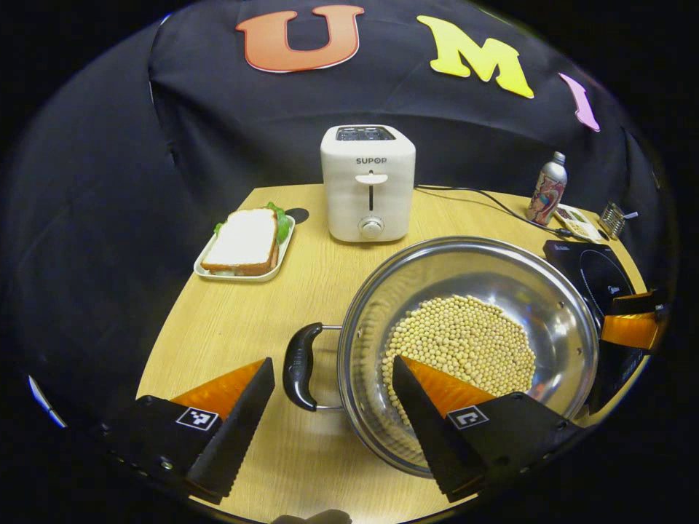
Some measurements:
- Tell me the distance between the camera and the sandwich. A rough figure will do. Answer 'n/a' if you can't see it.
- That's 12 inches.
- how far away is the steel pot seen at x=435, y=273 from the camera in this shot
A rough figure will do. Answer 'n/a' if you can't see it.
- Roughly 10 inches from the viewpoint.
